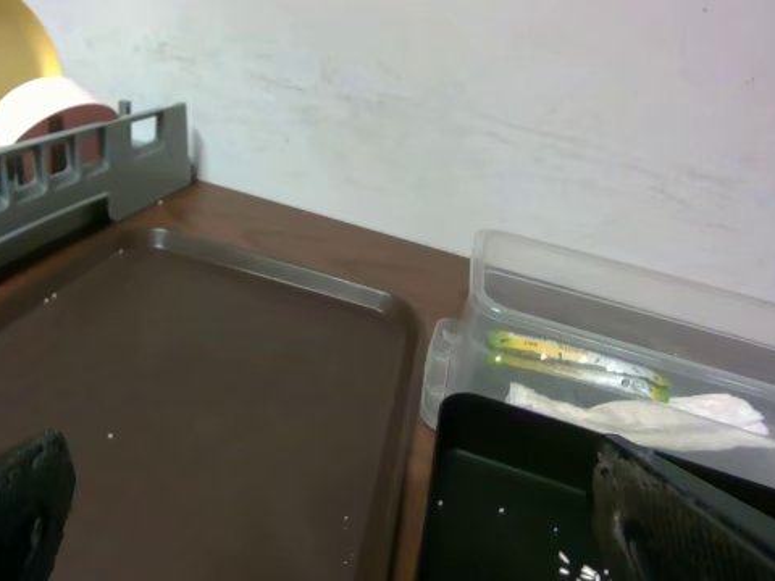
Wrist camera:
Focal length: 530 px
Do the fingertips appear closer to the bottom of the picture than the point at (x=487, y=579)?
no
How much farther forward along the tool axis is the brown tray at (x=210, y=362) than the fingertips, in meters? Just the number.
0.245
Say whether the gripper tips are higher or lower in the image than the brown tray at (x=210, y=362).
lower
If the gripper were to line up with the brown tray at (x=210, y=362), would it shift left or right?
left
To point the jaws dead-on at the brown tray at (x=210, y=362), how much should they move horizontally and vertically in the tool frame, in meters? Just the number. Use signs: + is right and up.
(-0.081, -0.132)
